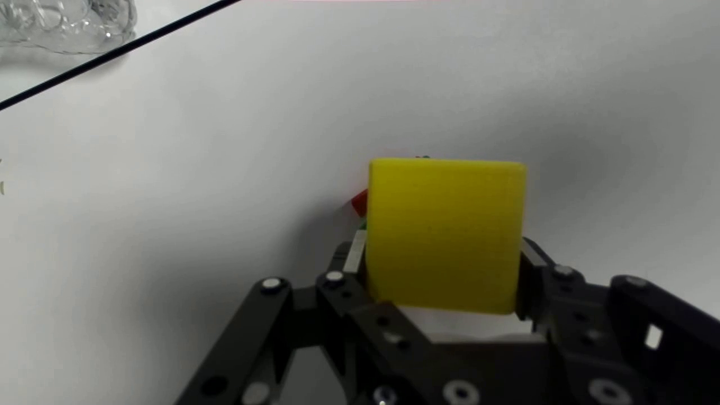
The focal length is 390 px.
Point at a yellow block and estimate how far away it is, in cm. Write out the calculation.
Position in the image: (443, 203)
Endpoints: (368, 229), (520, 238)
Size in pixels = sqrt((520 - 368)^2 + (238 - 229)^2) = 152 px
Actual size ≈ 5.3 cm
Distance = focal length * actual size / size in pixels = 390 * 5.3 / 152 = 13.6 cm
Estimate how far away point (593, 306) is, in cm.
9.8
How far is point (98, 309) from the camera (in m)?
0.295
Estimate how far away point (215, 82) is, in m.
0.280
